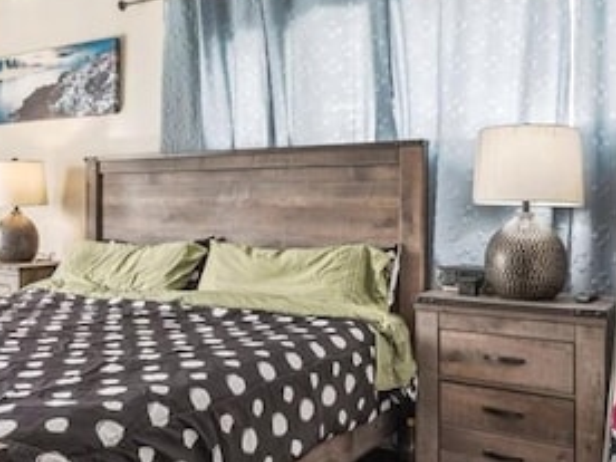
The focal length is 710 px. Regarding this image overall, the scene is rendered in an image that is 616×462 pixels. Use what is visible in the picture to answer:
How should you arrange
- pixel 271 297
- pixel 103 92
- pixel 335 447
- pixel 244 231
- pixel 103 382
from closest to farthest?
pixel 103 382, pixel 335 447, pixel 271 297, pixel 244 231, pixel 103 92

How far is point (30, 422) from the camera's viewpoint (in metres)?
1.37

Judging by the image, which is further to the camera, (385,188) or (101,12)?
(101,12)

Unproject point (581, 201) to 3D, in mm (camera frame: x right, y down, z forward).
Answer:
(910, -104, 2535)

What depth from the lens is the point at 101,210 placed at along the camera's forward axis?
387cm

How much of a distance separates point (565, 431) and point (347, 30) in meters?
1.85

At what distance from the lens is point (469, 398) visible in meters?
2.60

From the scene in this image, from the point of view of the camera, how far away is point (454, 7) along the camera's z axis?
2959 millimetres

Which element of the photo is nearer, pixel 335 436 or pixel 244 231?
pixel 335 436

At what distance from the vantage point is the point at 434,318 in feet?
8.70

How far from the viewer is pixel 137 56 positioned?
3925mm

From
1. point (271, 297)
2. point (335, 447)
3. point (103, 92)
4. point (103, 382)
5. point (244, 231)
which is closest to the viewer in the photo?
point (103, 382)

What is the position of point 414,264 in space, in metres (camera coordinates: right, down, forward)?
(0.42, 0.13, 2.97)

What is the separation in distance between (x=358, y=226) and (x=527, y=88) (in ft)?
2.85

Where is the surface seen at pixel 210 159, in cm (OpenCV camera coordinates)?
(-49, -36, 348)

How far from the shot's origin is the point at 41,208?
14.3ft

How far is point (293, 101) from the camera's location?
10.9 feet

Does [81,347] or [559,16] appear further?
[559,16]

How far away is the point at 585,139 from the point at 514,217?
1.25ft

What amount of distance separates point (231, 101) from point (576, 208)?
5.47ft

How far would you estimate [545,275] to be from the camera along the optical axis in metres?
2.54

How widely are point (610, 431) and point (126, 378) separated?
59.8 inches

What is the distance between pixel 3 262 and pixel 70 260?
25.9 inches
